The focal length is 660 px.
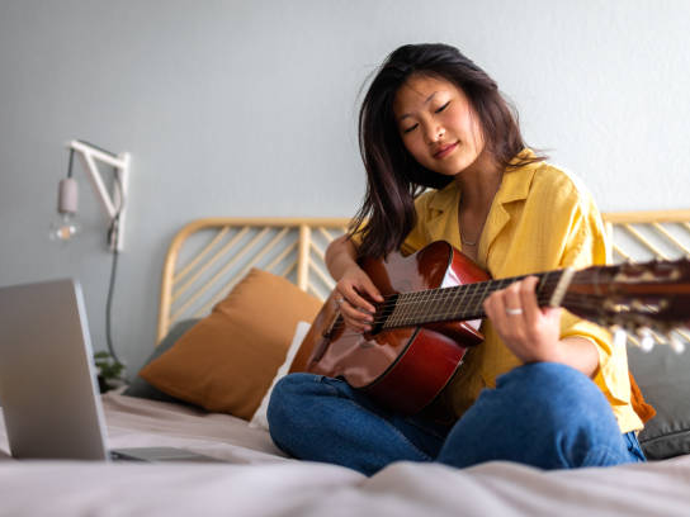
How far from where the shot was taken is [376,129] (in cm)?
131

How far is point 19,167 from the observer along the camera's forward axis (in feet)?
8.61

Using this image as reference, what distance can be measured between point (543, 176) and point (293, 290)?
1008 mm

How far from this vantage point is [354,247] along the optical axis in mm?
1441

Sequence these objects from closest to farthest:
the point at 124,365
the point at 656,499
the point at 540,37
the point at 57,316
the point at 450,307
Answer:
the point at 656,499 → the point at 57,316 → the point at 450,307 → the point at 540,37 → the point at 124,365

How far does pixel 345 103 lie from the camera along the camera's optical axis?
2.16 metres

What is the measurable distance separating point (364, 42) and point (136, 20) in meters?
0.95

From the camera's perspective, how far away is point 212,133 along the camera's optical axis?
234cm

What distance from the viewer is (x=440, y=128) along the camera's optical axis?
3.81 ft

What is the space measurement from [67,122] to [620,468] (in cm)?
248

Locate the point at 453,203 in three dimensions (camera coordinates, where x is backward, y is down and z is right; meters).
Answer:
(-1.32, -0.11, 0.22)

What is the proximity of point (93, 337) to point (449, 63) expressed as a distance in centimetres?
174

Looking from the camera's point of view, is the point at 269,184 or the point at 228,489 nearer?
the point at 228,489

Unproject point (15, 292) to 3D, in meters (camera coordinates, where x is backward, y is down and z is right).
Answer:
(-0.77, 0.04, -0.39)

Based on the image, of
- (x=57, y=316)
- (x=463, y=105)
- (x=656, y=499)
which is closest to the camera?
(x=656, y=499)

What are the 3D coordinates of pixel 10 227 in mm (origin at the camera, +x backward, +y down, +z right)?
(-2600, -123, -1321)

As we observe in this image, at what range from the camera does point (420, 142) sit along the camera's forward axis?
1.20 metres

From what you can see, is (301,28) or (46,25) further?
(46,25)

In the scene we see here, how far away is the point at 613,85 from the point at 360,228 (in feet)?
2.98

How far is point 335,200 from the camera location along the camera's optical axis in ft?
7.01

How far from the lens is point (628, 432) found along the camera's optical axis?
0.95 meters

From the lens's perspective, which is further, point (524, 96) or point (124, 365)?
point (124, 365)

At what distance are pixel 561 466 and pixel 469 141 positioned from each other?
64cm
